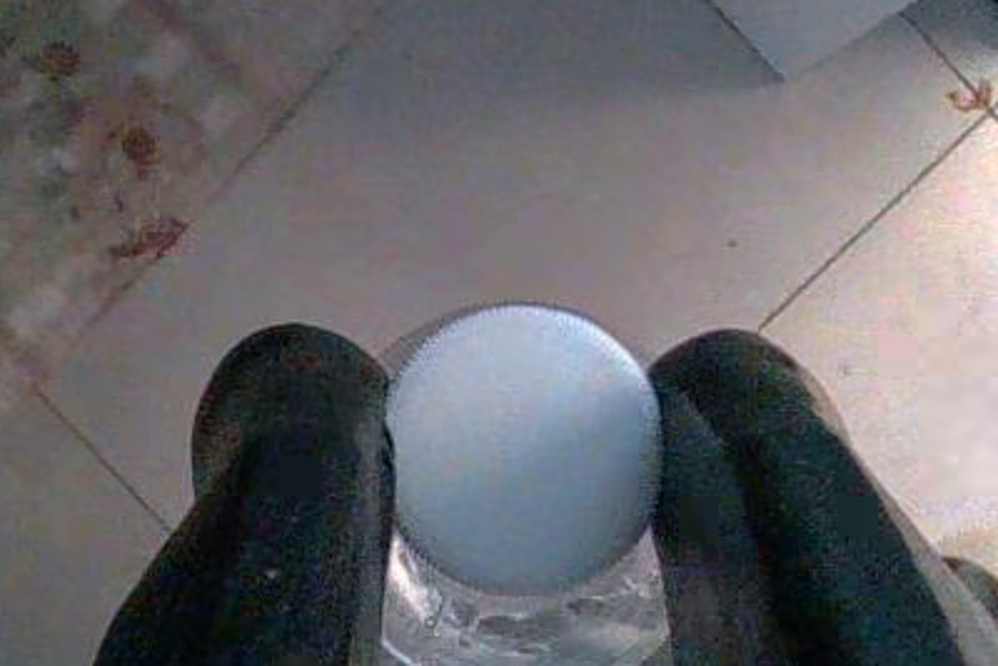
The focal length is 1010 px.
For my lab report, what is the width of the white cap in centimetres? The white cap is approximately 2.5 centimetres in width.
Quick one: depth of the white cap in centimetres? The depth of the white cap is 9.4 centimetres.
